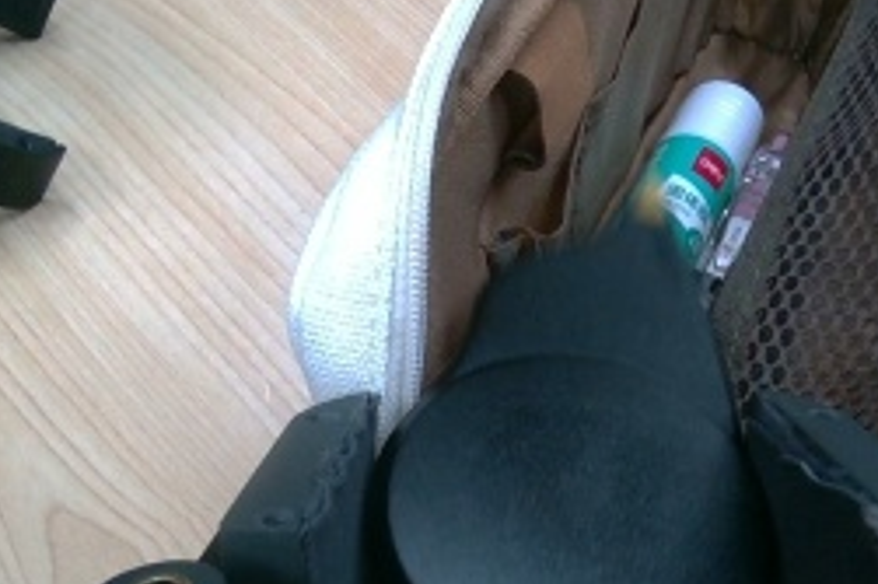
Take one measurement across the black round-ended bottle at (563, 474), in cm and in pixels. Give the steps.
Real size ≈ 4.2 cm
Edges: (386, 517), (736, 434)
Size in pixels = √((736 - 386)² + (517 - 434)²) = 360 px
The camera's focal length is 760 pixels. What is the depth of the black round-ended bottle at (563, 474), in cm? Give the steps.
Distance from the camera = focal length · real size / size in pixels = 760 · 4.2 / 360 = 8.9 cm
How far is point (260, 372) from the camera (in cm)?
20.0
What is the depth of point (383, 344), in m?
0.10
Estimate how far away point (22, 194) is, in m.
0.22
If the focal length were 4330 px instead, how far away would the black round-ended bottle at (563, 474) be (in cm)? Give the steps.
Distance from the camera = focal length · real size / size in pixels = 4330 · 4.2 / 360 = 50.5 cm
